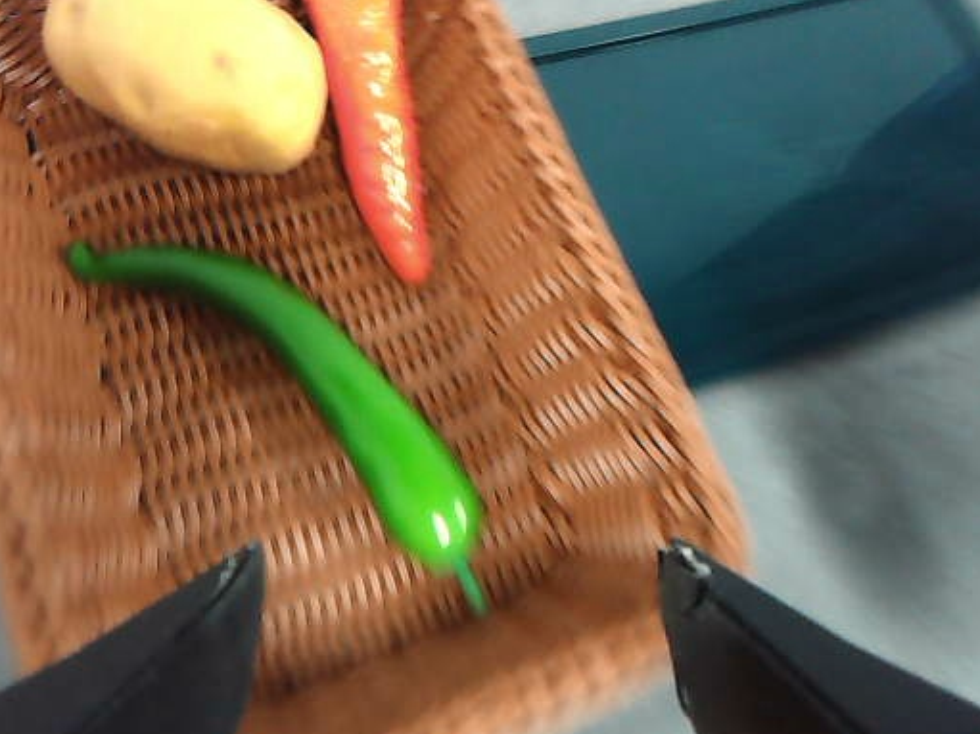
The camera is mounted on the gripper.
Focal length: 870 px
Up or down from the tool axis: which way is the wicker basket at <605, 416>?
Go down.
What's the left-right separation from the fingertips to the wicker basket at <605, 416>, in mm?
Close to 46 mm right.
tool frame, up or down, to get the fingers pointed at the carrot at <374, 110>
Go up.
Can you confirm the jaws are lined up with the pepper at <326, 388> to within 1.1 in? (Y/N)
N
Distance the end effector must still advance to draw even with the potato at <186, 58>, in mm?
177 mm along the approach axis.
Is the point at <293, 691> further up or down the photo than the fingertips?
The point at <293, 691> is further down in the photo.
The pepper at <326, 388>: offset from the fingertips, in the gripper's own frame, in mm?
Go 44 mm left, 24 mm down and 148 mm forward.
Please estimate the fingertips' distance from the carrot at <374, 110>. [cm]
I'd put it at 21.3 cm.
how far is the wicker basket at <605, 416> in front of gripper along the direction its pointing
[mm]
That'd be 149 mm.
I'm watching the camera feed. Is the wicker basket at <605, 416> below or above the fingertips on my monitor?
In the picture, the wicker basket at <605, 416> is above the fingertips.
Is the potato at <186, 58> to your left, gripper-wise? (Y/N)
Y
